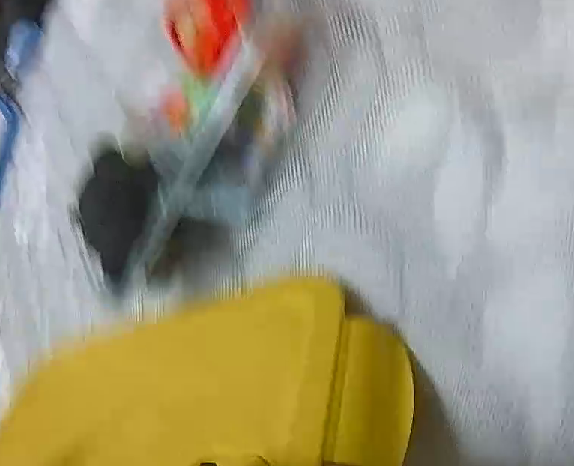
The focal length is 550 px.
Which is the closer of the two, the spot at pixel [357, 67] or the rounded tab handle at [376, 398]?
the rounded tab handle at [376, 398]

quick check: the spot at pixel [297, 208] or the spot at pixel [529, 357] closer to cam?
the spot at pixel [529, 357]

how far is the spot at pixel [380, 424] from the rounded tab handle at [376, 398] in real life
around 0.8 centimeters

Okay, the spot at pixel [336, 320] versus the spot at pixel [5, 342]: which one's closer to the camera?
the spot at pixel [336, 320]

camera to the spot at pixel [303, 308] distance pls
around 17.9 centimeters

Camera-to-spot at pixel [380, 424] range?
around 15.2 centimeters

